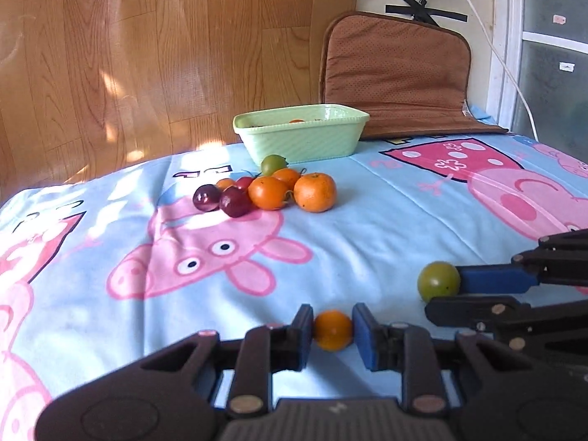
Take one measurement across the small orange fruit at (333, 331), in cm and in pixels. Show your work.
True span: about 2.1 cm
Endpoints: (333, 309), (333, 352)
Span in pixels = 352 - 309 = 43 px
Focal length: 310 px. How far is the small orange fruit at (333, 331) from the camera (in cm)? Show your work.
Depth = focal length * true span / span in pixels = 310 * 2.1 / 43 = 15.1 cm
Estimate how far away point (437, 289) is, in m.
0.171
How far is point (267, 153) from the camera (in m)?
0.356
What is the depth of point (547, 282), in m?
0.151
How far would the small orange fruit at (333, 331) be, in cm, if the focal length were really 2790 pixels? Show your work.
Depth = focal length * true span / span in pixels = 2790 * 2.1 / 43 = 136.3 cm
